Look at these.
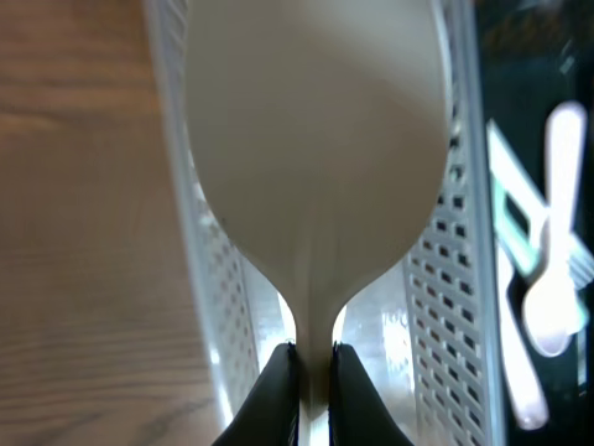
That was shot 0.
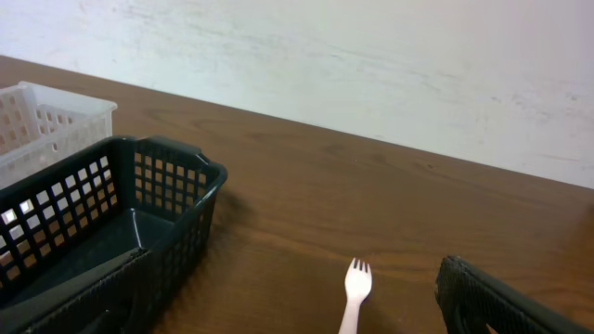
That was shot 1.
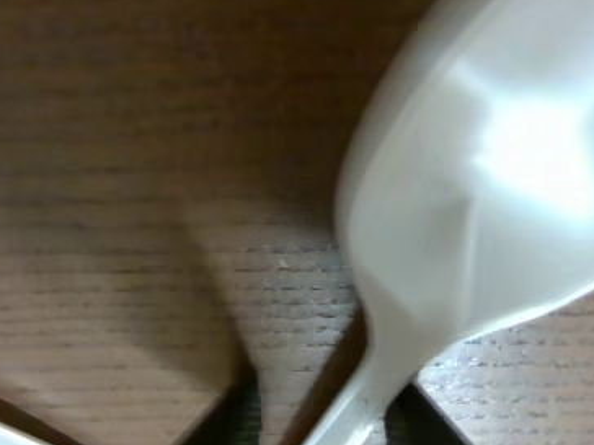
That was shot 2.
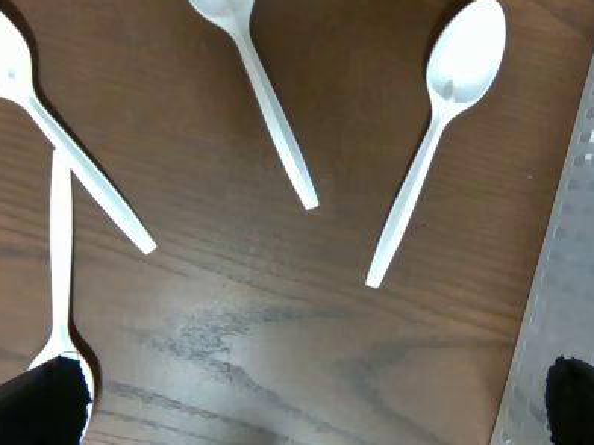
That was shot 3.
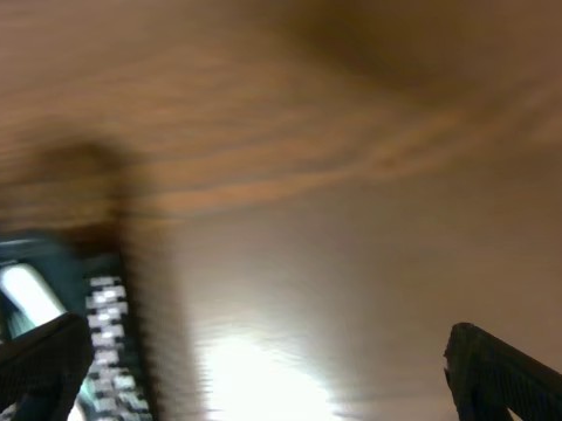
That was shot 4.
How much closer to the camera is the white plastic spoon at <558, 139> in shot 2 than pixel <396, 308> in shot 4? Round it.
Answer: 22 centimeters
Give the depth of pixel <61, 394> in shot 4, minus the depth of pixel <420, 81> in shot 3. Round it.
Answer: -19 centimeters
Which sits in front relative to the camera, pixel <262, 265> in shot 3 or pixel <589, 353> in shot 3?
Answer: Pixel <589, 353> in shot 3
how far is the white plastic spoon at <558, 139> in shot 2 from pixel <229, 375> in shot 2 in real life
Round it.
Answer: 6 centimeters
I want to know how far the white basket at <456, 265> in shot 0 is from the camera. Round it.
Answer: 19 centimeters
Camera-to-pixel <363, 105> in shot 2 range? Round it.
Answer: 6 centimeters
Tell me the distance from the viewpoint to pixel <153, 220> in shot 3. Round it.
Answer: 27 centimeters
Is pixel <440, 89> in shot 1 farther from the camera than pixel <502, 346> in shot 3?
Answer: Yes
